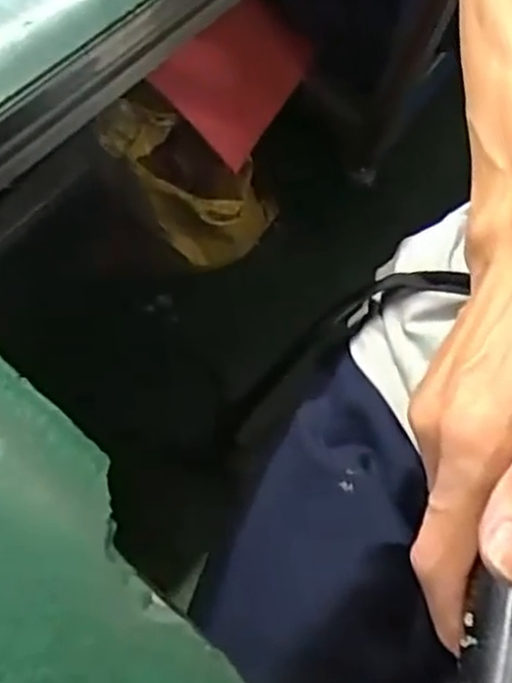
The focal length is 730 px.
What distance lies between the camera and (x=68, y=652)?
229 mm

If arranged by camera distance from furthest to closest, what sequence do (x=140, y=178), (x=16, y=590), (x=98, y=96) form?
(x=140, y=178) → (x=98, y=96) → (x=16, y=590)

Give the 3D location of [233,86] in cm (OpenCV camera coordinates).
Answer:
(-2.9, -34.6, 95.4)

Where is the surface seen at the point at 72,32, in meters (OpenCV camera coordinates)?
(-0.087, -0.147, 0.326)

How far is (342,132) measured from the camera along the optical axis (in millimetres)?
1093

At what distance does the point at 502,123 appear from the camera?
31.2cm

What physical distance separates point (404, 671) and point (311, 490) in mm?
90

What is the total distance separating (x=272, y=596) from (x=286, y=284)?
89.1cm

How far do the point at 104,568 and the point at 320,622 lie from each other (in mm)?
156

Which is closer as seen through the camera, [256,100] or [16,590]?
[16,590]

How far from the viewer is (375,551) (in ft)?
1.152

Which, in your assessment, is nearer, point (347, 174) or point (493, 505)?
point (493, 505)

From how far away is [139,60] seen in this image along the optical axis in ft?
1.194

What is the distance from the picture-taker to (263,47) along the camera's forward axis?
2.959 feet

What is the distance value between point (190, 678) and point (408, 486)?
0.157m

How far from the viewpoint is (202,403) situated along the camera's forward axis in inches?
42.98

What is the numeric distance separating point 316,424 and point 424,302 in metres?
0.089

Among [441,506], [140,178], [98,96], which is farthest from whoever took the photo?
[140,178]

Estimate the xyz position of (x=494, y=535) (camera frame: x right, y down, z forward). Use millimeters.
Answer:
(69, 56, 228)

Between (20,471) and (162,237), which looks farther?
(162,237)

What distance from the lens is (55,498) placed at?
0.804 ft

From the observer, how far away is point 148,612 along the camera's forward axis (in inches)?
9.34

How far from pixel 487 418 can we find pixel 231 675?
0.113 m
